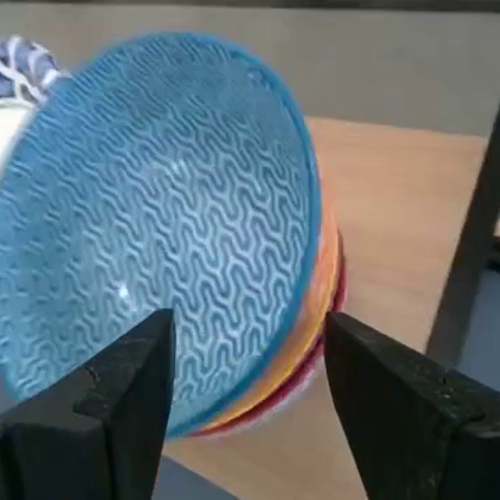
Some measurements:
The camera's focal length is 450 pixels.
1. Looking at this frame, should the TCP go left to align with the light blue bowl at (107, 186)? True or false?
True
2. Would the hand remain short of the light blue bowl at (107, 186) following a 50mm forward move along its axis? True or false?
True
